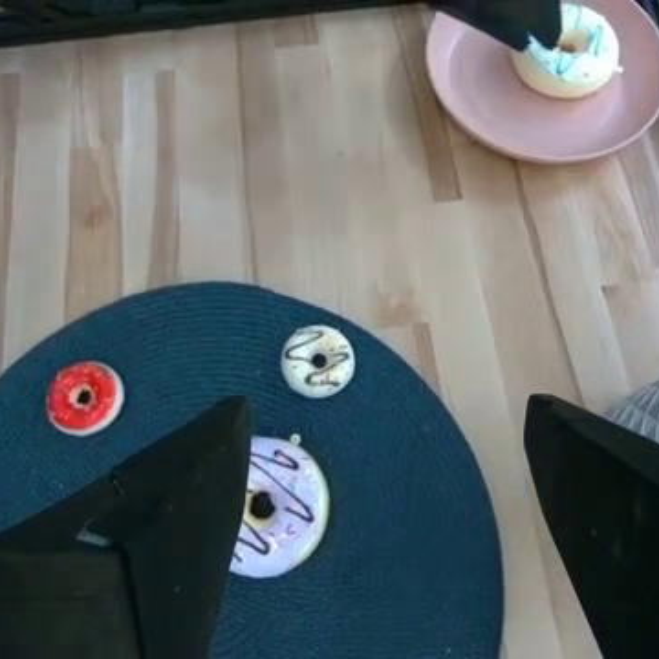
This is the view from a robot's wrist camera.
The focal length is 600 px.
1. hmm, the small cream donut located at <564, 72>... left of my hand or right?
That's right.
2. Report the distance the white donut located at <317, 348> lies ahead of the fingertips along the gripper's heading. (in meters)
0.276 meters in the pointing direction.
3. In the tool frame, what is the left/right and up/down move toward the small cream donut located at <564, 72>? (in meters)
Go 0.160 meters right and 0.079 meters up.
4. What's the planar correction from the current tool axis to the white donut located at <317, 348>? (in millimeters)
It's 29 millimeters left and 100 millimeters down in the gripper's frame.
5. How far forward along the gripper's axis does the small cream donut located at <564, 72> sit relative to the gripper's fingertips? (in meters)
It's 0.405 meters.
